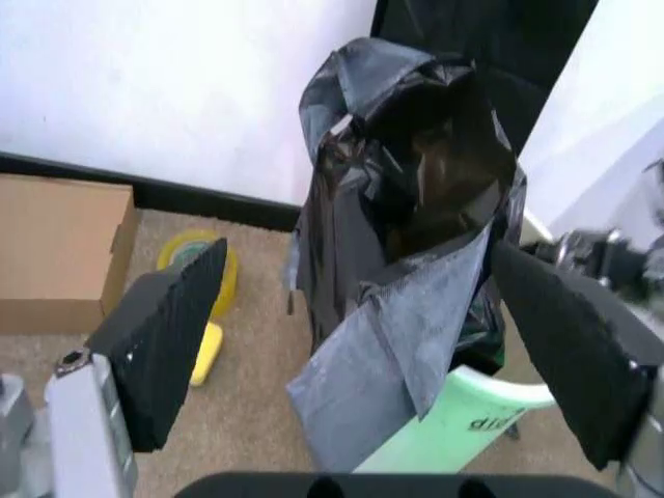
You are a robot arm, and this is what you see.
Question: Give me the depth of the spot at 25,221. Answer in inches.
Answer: Looks like 19.3 inches.

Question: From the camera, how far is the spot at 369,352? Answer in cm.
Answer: Somewhere near 19.7 centimeters.

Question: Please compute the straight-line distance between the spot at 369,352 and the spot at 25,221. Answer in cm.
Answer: That's roughly 56.2 centimeters.

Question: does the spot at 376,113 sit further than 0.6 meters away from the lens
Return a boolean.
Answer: False

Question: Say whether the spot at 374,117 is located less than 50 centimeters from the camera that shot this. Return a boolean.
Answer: True

